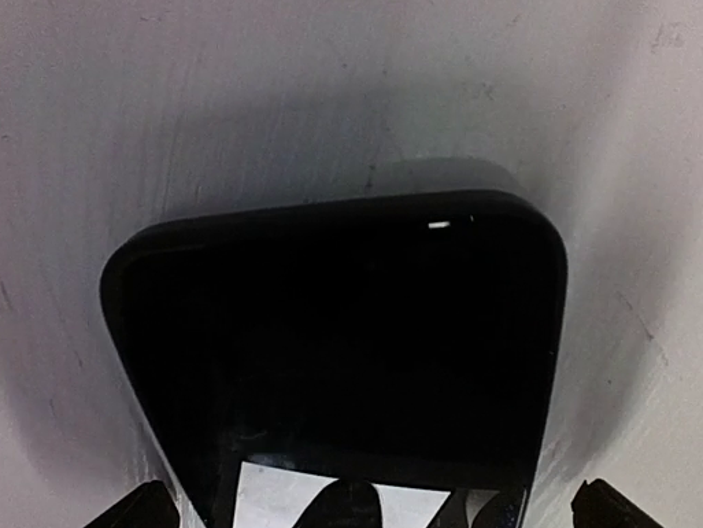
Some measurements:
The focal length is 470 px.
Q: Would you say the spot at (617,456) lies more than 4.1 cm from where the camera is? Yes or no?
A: Yes.
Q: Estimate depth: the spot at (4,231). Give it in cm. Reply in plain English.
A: 7.4 cm from the camera.
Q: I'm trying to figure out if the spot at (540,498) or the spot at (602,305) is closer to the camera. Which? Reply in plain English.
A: The spot at (602,305) is closer to the camera.
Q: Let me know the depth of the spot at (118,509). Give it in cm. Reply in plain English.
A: 7.6 cm from the camera.
